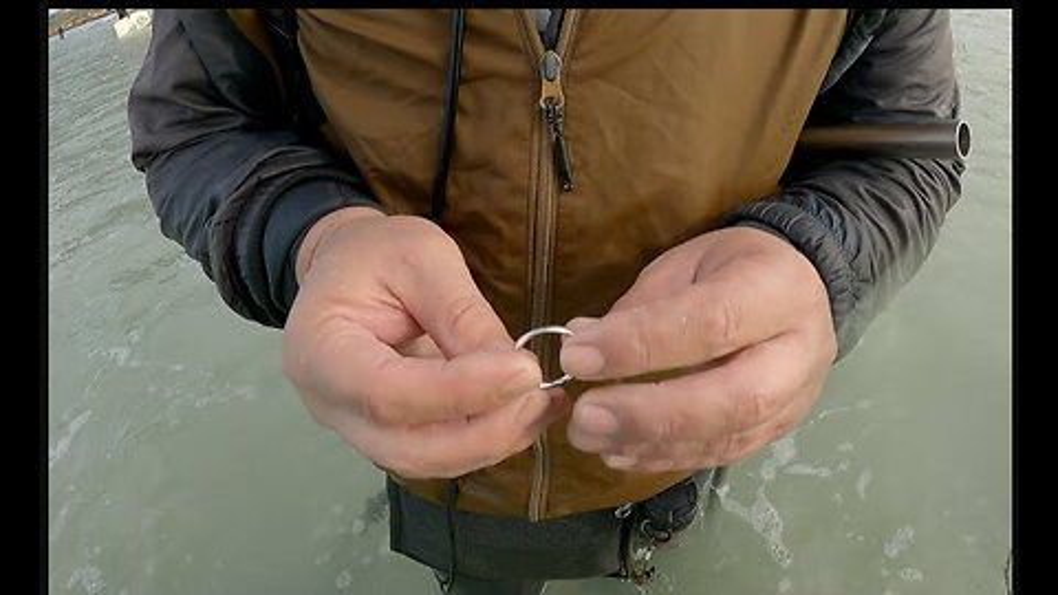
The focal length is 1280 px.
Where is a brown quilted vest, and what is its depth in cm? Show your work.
Position in the image: (624, 155)
Edges: (404, 481), (757, 9)
Apparent span = sqrt((757 - 404)^2 + (481 - 9)^2) = 589 px
Real span: about 36.8 cm
Distance from the camera = focal length * real span / apparent span = 1280 * 36.8 / 589 = 80.0 cm
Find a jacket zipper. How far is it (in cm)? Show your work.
Position in the image: (545, 212)
Edges: (536, 516), (567, 9)
Apparent span = sqrt((567 - 536)^2 + (516 - 9)^2) = 508 px
Real span: about 31.2 cm
Distance from the camera = focal length * real span / apparent span = 1280 * 31.2 / 508 = 78.6 cm
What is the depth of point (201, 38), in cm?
83.3
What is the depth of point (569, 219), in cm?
80.8
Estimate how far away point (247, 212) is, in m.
0.842
